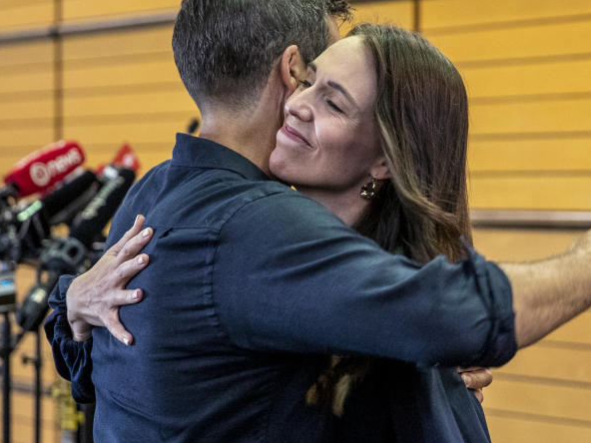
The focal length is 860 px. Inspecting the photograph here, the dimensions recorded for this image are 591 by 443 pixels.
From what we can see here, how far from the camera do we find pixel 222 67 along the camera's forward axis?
62.8 inches

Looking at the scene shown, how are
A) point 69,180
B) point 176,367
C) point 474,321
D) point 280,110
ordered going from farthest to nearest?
point 69,180 → point 280,110 → point 176,367 → point 474,321

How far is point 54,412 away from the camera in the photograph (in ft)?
15.7

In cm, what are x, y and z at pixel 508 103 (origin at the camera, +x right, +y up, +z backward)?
(86, 48, -346)

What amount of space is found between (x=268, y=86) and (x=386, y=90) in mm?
249

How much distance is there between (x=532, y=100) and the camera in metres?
3.41

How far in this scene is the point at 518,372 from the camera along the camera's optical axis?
11.6 feet

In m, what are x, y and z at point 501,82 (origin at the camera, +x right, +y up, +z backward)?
(0.83, 0.56, -3.47)

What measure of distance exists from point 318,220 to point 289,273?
0.32ft

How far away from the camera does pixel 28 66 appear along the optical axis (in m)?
4.99

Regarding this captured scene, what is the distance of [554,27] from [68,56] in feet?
8.91

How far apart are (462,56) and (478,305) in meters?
2.59

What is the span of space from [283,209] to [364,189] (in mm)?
362

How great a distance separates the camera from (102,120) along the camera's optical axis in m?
4.67

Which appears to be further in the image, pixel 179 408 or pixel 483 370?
pixel 483 370

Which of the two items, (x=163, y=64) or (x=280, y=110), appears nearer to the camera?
(x=280, y=110)

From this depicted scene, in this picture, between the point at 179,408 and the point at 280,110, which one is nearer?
the point at 179,408

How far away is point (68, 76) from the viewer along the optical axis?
482 cm

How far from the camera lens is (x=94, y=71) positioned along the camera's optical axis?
15.5ft

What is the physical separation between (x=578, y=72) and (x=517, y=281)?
7.75 feet

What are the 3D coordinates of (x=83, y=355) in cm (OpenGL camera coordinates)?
(-44, -28, -180)

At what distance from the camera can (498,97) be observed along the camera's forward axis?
3.48 metres

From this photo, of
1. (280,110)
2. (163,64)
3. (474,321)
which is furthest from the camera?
(163,64)
